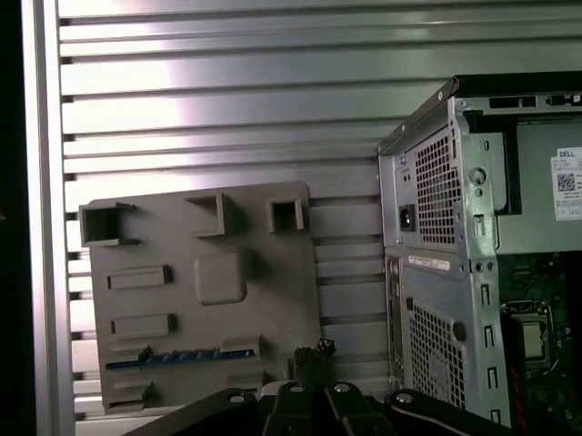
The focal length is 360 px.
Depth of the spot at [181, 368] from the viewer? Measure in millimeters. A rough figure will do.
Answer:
Maybe 349 millimeters.
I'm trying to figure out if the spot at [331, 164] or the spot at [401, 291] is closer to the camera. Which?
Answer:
The spot at [401, 291] is nearer.
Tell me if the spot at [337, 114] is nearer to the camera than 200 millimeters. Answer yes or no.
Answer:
no
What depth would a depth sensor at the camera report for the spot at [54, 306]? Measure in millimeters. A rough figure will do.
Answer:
Its depth is about 356 millimeters.
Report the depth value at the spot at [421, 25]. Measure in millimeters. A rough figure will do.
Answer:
Maybe 373 millimeters.
